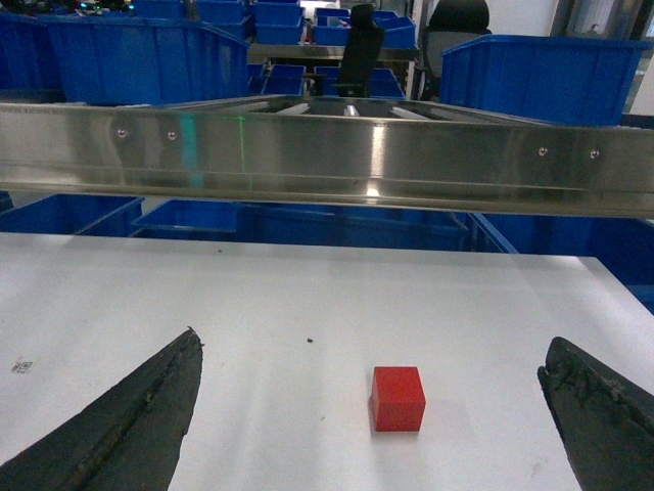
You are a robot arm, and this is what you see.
The left/right gap between the gripper fingers and the magnetic block located at (398, 397) measures 3.4 centimetres right.
Looking down the gripper's axis, the fingertips are behind the magnetic block located at (398, 397) by 13.3 centimetres.
The end-effector-frame vertical offset from the gripper line to the magnetic block located at (398, 397) comes out to 17.3 centimetres down.
